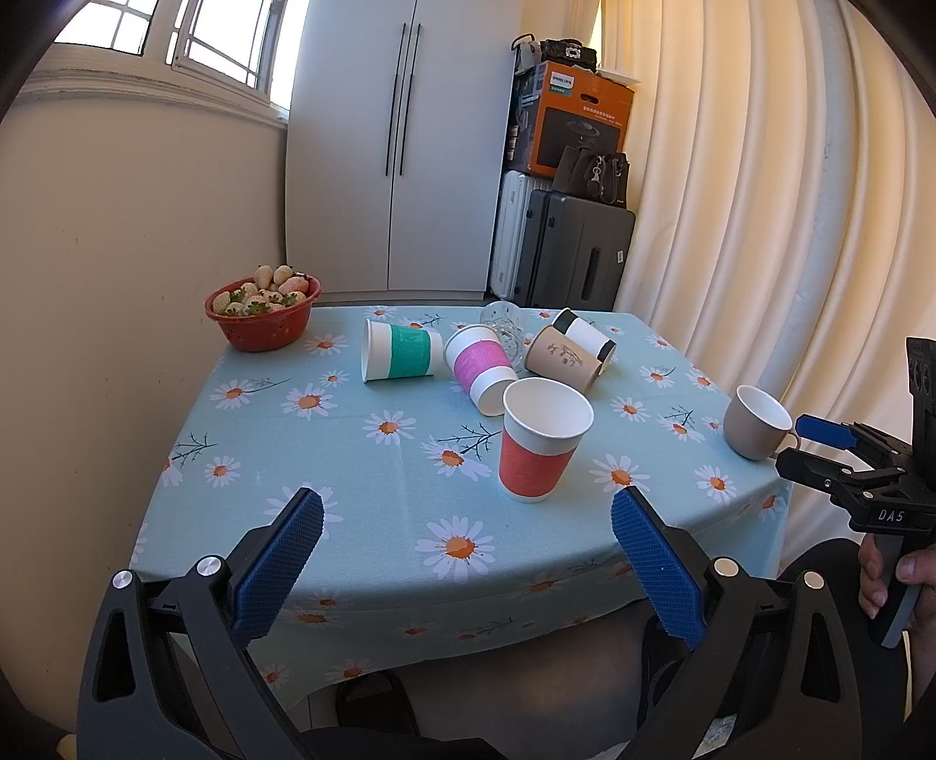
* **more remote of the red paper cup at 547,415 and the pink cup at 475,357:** The pink cup
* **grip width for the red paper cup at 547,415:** 5.9 centimeters
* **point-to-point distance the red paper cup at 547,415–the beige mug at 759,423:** 29.9 centimeters
